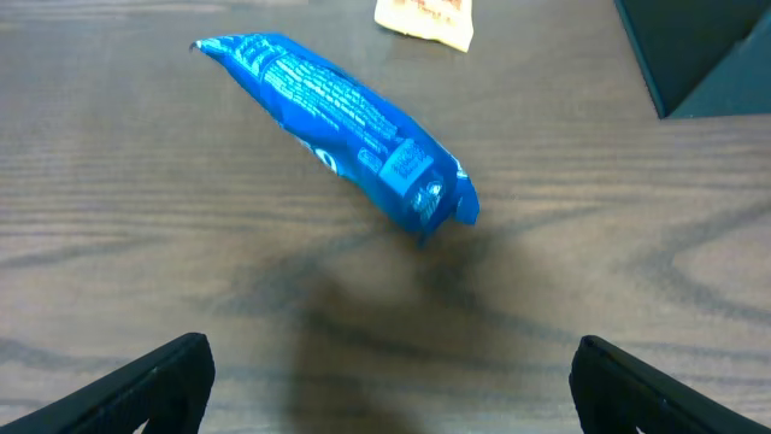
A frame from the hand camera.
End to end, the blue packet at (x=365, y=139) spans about 17.1cm.
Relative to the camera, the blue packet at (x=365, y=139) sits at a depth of 19.0cm.
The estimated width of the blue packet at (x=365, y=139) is 4.6cm.
